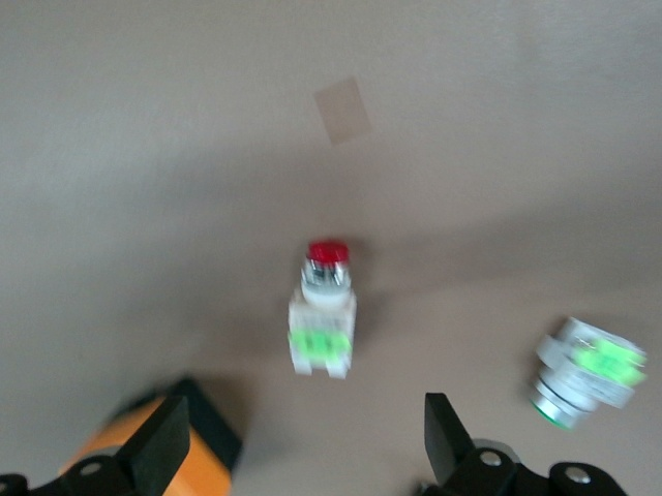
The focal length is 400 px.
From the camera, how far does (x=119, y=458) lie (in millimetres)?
111

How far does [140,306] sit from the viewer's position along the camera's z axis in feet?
0.887

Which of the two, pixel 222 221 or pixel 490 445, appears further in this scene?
pixel 490 445

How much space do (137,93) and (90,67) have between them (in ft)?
0.092

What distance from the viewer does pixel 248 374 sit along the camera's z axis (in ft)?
0.923

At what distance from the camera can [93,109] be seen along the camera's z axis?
0.227 meters

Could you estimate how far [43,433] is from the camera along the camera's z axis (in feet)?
1.049

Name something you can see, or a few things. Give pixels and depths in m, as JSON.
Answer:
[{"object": "button", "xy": [323, 311], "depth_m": 0.231}, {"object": "white-green part without red cap", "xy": [584, 372], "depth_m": 0.227}, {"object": "orange box", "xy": [201, 469], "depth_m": 0.256}]

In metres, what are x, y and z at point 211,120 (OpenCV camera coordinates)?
(-0.069, -0.074, 0.223)

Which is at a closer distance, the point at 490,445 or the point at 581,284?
the point at 581,284

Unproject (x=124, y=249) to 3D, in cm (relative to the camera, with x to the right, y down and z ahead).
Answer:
(-13.5, -0.2, 25.7)

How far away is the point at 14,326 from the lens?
0.286 metres

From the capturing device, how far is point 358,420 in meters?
0.286

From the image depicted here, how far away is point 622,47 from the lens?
19.3 centimetres

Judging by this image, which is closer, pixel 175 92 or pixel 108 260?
pixel 175 92

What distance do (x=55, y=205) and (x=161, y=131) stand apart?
0.089 m

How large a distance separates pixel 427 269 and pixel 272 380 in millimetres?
134

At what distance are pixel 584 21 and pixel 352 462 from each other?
1.016ft
